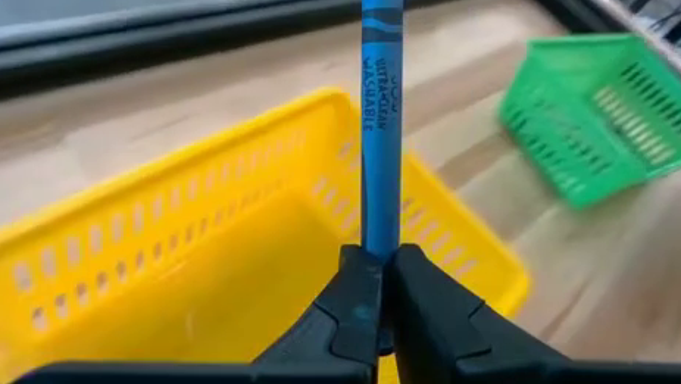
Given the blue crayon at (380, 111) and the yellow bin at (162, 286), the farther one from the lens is the yellow bin.
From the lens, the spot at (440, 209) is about 18.9 cm away.
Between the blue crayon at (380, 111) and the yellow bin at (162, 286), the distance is 12.5 cm.
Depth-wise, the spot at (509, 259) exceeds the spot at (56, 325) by 2.6 cm.
